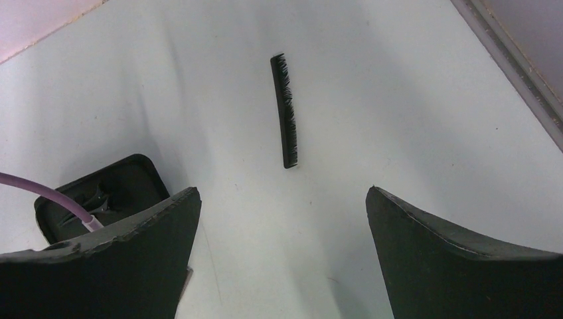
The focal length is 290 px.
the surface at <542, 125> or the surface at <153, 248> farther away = The surface at <542, 125>.
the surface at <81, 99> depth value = 516 mm.
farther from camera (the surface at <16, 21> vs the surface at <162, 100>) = The surface at <16, 21>.
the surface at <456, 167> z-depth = 328 mm.
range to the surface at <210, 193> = 402 mm.
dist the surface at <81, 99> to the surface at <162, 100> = 179 mm.
